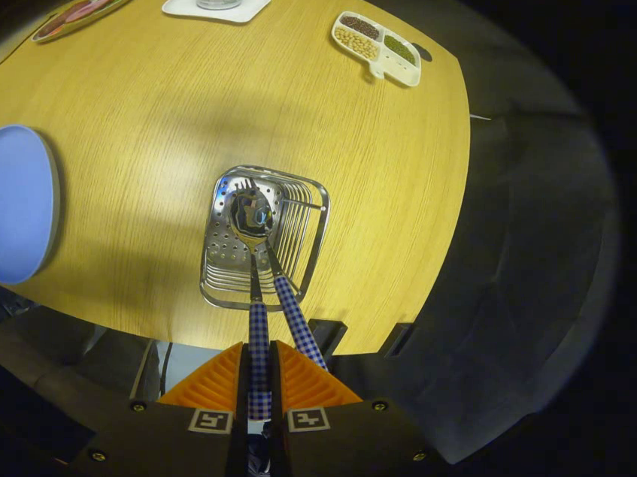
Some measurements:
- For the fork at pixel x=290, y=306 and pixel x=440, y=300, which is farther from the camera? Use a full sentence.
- Between the fork at pixel x=290, y=306 and pixel x=440, y=300, the object deeper in the scene is pixel x=440, y=300.
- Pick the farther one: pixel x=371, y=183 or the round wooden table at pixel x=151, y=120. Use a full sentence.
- Comparing the round wooden table at pixel x=151, y=120 and pixel x=371, y=183, the more distant object is pixel x=371, y=183.
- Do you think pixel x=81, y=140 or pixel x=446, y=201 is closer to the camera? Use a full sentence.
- Between pixel x=81, y=140 and pixel x=446, y=201, the one more in the foreground is pixel x=81, y=140.
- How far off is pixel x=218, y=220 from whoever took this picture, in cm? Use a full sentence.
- Seen from the camera, pixel x=218, y=220 lies at a depth of 22.8 centimeters.
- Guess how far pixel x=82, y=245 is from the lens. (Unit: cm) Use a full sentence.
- The estimated depth of pixel x=82, y=245 from the camera is 17.6 centimeters.
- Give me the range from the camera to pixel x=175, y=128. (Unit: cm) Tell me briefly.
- Pixel x=175, y=128 sits 19.3 centimeters from the camera.
